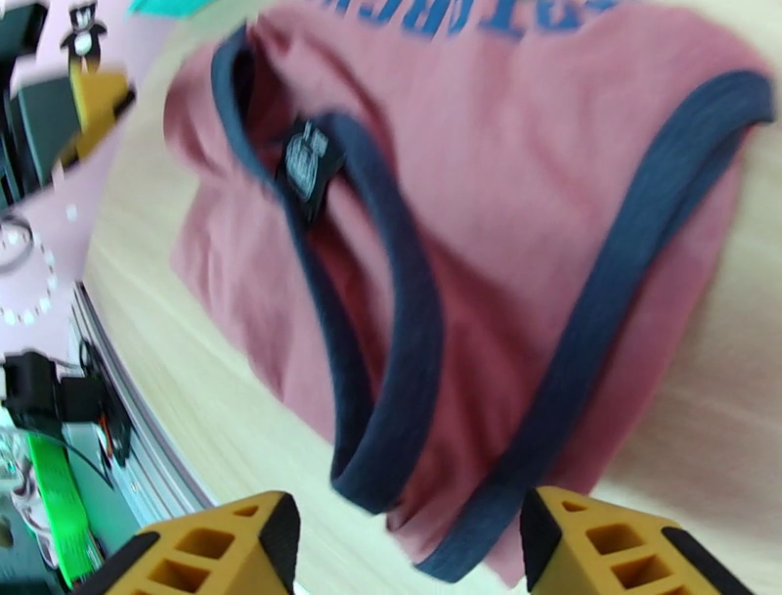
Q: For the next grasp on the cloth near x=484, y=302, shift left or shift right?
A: Hmm, right.
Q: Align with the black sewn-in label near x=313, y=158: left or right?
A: Going by the photo, left.
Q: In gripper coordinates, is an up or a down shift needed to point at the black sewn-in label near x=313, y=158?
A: It's up in the gripper's frame.
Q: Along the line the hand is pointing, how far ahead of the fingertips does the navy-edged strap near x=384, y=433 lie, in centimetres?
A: Estimated 2.2 centimetres.
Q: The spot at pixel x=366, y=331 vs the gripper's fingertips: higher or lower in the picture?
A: In the picture, the spot at pixel x=366, y=331 appears higher than the gripper's fingertips.
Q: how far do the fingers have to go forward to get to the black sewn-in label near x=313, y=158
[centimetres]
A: Roughly 12.8 centimetres ahead of the tips.
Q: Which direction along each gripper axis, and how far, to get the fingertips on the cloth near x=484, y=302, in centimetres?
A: Move 2.5 centimetres to the right, 2.2 centimetres up and 6.7 centimetres forward.
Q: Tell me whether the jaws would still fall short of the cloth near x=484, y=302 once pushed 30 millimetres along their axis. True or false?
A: True
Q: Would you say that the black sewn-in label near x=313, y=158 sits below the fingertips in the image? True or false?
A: False.
